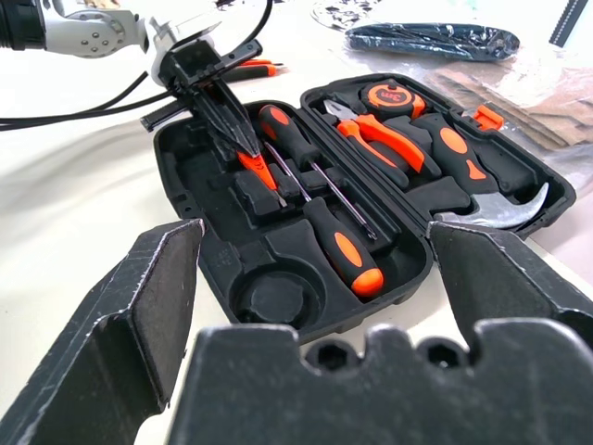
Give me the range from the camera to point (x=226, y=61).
Approximately 29.9 cm.
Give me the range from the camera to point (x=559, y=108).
Approximately 37.8 cm.
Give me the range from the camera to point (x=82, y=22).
Approximately 30.0 cm.
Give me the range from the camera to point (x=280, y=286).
Approximately 22.9 cm.
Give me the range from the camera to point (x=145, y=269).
Approximately 6.6 cm.
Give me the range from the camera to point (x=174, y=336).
Approximately 7.4 cm.
